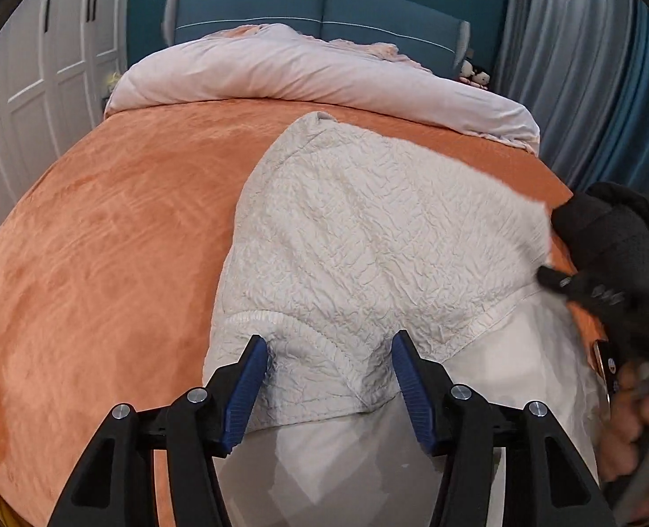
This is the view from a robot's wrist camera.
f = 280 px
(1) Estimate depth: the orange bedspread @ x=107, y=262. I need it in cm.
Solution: Somewhere near 26.6 centimetres.
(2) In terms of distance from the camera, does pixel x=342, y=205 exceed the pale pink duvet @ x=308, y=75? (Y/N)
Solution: N
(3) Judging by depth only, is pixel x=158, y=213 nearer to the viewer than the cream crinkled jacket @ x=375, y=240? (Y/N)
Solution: N
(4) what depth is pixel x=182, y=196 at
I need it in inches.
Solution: Looks like 14.4 inches.
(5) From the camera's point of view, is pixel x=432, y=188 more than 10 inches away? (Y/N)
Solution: N
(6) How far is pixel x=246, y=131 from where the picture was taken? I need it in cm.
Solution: It's roughly 55.0 centimetres from the lens.
